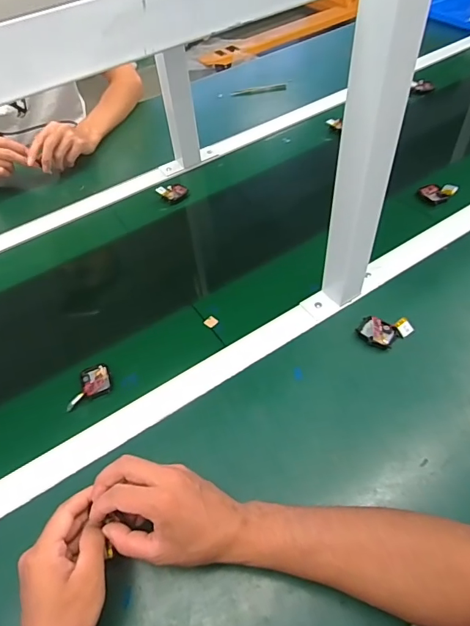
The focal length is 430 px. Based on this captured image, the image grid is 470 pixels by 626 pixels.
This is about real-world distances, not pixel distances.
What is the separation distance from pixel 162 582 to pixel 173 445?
132 mm

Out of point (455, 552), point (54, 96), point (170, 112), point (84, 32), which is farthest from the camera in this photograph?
point (54, 96)

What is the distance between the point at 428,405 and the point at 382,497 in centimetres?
12.2

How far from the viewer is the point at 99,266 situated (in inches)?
45.08

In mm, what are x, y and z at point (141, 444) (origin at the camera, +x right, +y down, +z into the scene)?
(-106, 148, 481)

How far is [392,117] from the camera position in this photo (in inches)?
15.55

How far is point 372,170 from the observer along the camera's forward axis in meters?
0.428

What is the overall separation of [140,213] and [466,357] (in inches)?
21.99

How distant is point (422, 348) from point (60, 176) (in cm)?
74.5

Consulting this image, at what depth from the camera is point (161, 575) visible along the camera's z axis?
0.409 metres

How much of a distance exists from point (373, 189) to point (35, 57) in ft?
1.101

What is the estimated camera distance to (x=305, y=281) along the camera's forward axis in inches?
23.47

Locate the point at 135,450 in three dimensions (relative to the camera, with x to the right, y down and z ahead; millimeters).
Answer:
(-112, 154, 475)

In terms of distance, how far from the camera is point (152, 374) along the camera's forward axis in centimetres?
55.5

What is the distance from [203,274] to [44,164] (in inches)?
16.22

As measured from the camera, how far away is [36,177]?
85.8 cm

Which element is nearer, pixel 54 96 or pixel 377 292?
pixel 377 292

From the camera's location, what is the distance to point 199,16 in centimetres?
28.4

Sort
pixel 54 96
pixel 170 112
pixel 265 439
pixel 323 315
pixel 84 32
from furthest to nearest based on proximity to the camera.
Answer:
pixel 54 96
pixel 170 112
pixel 323 315
pixel 265 439
pixel 84 32

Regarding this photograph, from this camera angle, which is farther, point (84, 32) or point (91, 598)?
point (91, 598)

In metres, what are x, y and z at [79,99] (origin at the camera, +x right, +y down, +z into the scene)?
(-0.389, -0.535, 1.057)

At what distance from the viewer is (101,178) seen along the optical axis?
88.4 centimetres

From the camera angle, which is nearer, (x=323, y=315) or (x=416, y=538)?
(x=416, y=538)
